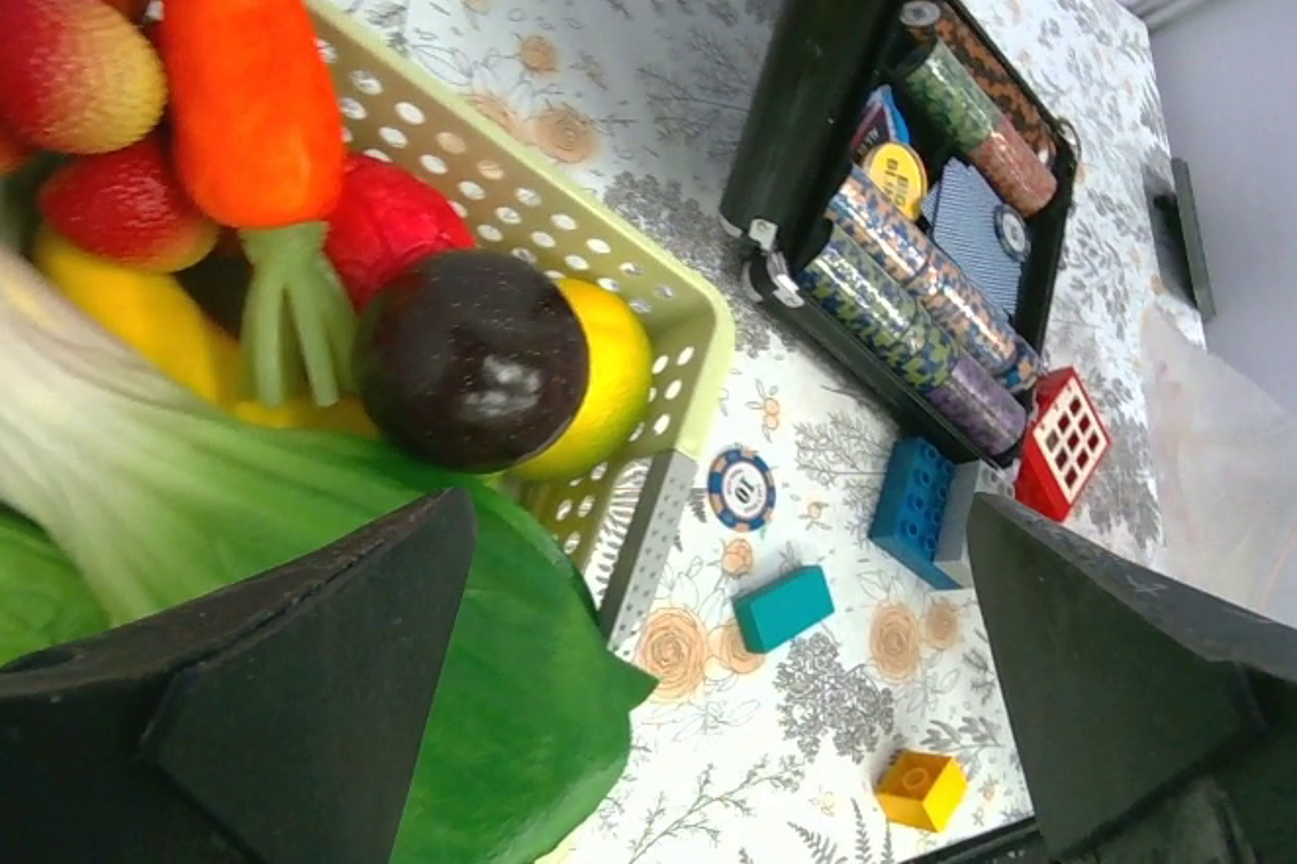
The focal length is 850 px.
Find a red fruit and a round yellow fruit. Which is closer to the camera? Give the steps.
Red fruit: at (116, 206), depth ≈ 21.7 cm
Round yellow fruit: at (618, 343), depth ≈ 28.9 cm
Depths: 21.7 < 28.9
Answer: red fruit
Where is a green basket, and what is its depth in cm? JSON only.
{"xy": [612, 512], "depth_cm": 29.6}
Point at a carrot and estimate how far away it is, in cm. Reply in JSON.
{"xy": [255, 98], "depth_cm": 21.2}
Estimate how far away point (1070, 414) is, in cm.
55.7
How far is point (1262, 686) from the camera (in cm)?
6.8
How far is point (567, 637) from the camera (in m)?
0.22
